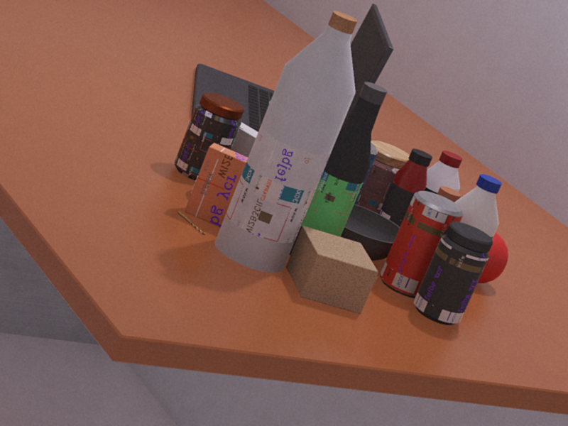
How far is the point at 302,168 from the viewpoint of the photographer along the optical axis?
202.3 cm

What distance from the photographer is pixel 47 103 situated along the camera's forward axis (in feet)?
7.78

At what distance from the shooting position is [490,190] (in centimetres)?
219.3

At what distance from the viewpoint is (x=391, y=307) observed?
2120mm

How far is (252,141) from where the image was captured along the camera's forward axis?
2.33 metres

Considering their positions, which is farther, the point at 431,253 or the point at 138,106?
the point at 138,106

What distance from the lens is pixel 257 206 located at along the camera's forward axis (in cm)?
203.8

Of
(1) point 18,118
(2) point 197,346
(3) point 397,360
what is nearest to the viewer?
(2) point 197,346

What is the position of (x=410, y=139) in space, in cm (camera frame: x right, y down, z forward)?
(21.5, -12.5, 298.6)

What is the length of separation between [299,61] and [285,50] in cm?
127.6

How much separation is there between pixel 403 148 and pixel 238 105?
661 mm

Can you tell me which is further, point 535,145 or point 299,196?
point 535,145

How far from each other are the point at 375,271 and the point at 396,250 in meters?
0.14

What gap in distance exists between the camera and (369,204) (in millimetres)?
2409

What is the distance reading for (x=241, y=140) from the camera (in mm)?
2340

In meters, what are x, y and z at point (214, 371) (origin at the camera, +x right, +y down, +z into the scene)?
(-0.072, 0.163, 1.800)

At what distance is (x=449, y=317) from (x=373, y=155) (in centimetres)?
30.8

